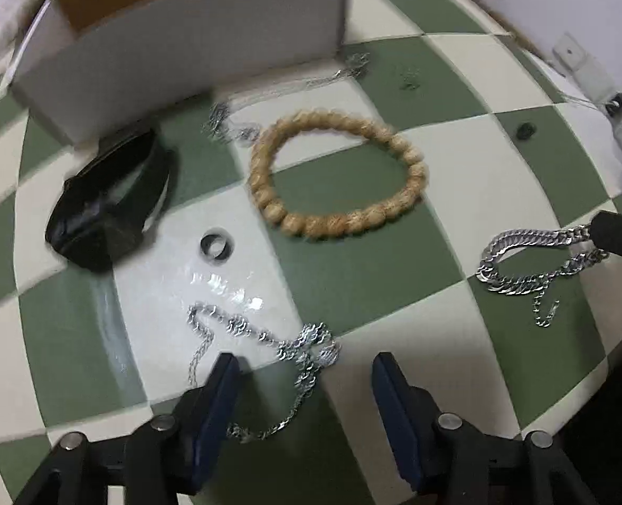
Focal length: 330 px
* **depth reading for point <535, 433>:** 6.1cm
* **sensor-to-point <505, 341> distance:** 12.6cm
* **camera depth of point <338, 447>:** 11.3cm
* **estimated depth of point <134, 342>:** 12.4cm
